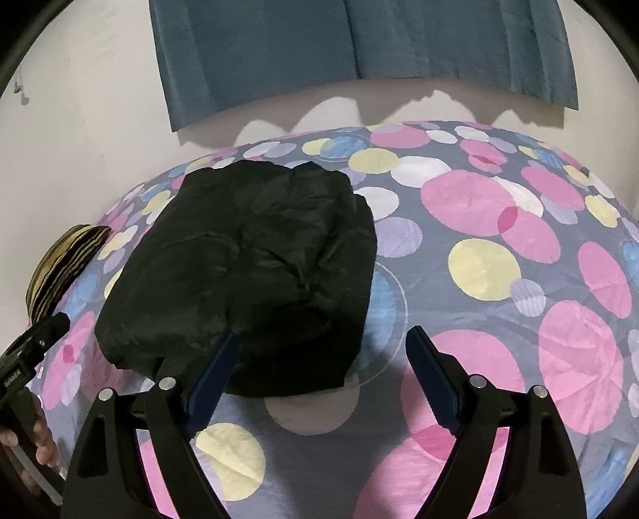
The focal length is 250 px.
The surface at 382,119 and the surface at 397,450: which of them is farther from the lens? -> the surface at 382,119
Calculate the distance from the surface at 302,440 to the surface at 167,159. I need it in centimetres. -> 116.0cm
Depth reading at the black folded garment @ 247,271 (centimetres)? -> 17.5cm
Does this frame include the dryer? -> nope
